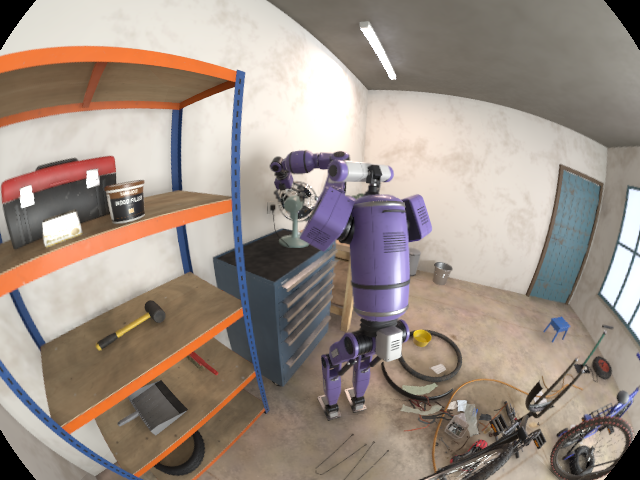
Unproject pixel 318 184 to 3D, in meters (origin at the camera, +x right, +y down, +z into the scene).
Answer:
(-0.014, -0.534, 2.114)

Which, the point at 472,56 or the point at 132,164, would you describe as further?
the point at 472,56

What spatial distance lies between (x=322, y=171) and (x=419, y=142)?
167.8 centimetres

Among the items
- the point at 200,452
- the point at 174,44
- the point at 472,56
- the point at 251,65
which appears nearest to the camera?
the point at 174,44

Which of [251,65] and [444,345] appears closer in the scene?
[251,65]

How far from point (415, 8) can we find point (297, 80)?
1.066 metres

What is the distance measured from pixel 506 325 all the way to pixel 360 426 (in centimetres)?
214.5

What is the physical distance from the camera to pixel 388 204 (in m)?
0.719

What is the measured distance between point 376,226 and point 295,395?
134.0 cm

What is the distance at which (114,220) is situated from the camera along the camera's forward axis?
15.06 inches

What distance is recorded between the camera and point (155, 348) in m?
0.535

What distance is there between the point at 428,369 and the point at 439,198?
2.294m

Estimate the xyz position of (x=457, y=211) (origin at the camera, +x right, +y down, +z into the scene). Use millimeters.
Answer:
(1967, -408, 2775)

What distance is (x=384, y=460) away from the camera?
830mm

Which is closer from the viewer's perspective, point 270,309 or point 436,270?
point 270,309

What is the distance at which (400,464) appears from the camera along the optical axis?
0.786 metres

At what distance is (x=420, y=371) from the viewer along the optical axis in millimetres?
1506

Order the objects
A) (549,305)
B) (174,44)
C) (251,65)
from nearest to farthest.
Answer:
(174,44) → (251,65) → (549,305)

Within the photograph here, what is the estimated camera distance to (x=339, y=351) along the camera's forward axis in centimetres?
89.4

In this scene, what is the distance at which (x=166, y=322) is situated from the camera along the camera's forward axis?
66.1 cm

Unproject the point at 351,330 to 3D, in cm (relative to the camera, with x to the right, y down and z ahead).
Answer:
(30.3, 87.0, 202.2)

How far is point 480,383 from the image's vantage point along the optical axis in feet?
4.153

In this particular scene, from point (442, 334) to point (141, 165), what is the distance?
2597mm
